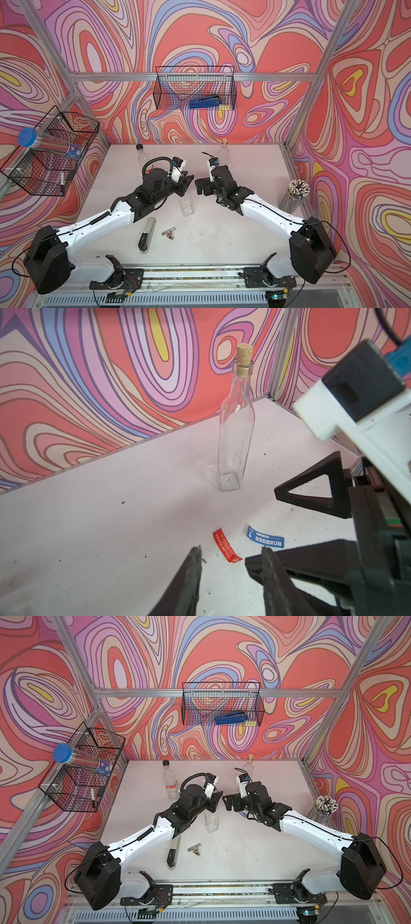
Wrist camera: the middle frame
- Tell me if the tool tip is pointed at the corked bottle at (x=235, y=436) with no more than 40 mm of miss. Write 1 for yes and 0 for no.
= 1
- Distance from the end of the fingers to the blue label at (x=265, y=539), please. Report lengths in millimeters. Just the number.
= 271
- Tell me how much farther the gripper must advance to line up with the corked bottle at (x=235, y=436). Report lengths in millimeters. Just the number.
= 224
